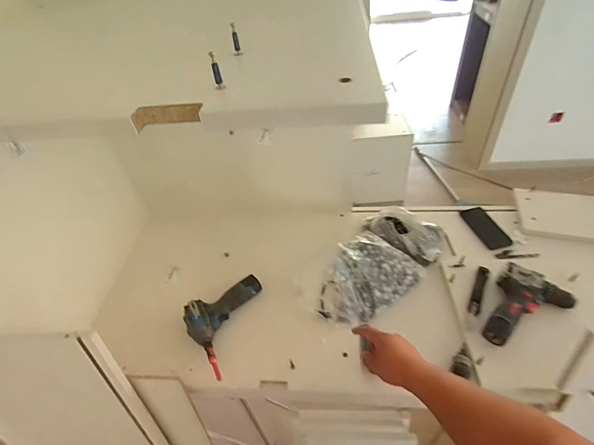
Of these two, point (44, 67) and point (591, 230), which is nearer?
point (44, 67)

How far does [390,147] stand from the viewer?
2.044 m

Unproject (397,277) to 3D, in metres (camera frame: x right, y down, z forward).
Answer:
(0.256, 0.140, 0.873)

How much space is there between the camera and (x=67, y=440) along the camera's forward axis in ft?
3.026

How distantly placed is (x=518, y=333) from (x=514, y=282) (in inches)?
4.68

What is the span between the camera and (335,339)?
0.798 m

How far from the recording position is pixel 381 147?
2.043 meters

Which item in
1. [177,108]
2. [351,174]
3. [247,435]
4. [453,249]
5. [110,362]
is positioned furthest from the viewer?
[351,174]

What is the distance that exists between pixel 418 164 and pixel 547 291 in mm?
2009

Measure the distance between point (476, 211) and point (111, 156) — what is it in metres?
1.066

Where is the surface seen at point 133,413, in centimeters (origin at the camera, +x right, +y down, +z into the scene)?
(-35.7, 41.9, 75.2)

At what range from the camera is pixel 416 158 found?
268.8cm

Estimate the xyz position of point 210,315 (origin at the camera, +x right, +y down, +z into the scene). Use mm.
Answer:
(-212, 226, 836)

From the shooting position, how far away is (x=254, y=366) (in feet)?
2.527

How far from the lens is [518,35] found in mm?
2241

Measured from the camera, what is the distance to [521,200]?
115.2cm

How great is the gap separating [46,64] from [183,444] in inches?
37.14

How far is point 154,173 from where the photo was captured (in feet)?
3.102

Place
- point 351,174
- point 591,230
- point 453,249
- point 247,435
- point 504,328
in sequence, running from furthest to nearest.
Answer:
1. point 351,174
2. point 247,435
3. point 591,230
4. point 453,249
5. point 504,328

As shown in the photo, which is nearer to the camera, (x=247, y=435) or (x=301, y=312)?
(x=301, y=312)

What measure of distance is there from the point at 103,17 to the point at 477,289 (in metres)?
1.068

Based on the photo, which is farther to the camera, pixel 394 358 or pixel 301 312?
pixel 301 312

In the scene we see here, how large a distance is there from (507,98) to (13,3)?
9.001 ft
